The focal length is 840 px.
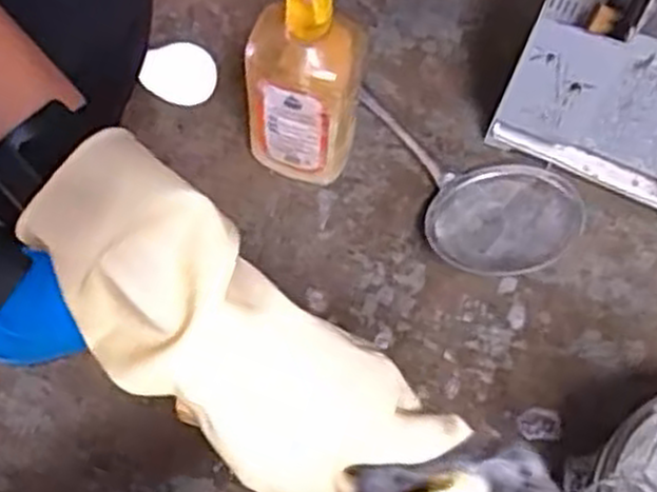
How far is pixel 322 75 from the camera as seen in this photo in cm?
64.5

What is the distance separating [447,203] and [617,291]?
169 mm

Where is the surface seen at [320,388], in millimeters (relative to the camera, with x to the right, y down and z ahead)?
(-4, 58, 349)

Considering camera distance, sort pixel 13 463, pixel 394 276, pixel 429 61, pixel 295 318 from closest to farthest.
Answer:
pixel 295 318 → pixel 13 463 → pixel 394 276 → pixel 429 61

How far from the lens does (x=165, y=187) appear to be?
32.5 centimetres

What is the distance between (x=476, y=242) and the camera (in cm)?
78.6

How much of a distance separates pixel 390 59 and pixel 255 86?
223mm

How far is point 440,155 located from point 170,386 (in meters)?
0.523

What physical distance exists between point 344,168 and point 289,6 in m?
0.208

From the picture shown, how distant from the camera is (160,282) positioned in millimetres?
333

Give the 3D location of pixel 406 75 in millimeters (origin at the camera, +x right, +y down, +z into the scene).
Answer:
(78, -172, 849)

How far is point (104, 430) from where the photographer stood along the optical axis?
699 mm

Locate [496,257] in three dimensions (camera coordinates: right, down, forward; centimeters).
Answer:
(15.2, 1.0, 77.8)

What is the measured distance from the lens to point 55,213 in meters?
0.309

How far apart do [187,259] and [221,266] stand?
1.4 cm

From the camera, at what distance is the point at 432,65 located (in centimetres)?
86.0

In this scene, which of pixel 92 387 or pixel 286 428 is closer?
pixel 286 428

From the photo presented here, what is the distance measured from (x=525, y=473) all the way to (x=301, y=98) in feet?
1.278

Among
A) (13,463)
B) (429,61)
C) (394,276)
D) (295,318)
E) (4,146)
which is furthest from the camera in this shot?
(429,61)

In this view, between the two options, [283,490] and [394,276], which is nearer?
[283,490]

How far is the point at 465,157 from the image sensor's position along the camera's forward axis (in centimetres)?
80.6

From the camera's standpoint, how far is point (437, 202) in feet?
2.492

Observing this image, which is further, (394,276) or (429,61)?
(429,61)
